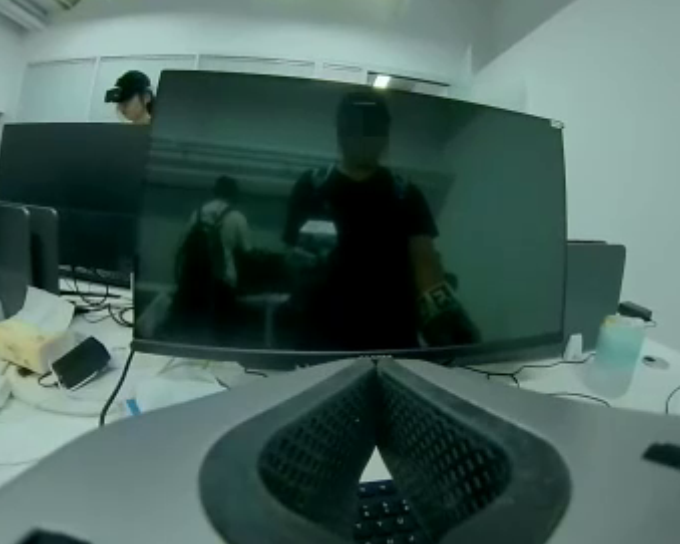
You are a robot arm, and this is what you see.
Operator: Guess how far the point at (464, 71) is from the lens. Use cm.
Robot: Estimated at 285.9 cm.
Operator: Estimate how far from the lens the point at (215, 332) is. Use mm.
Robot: 374 mm or so.
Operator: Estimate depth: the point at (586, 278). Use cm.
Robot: About 53.8 cm from the camera.
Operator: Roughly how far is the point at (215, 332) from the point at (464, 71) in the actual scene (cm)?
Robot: Just about 379.6 cm.
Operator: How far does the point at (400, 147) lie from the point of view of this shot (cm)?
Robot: About 37.2 cm.
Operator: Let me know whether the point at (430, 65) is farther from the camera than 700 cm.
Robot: no
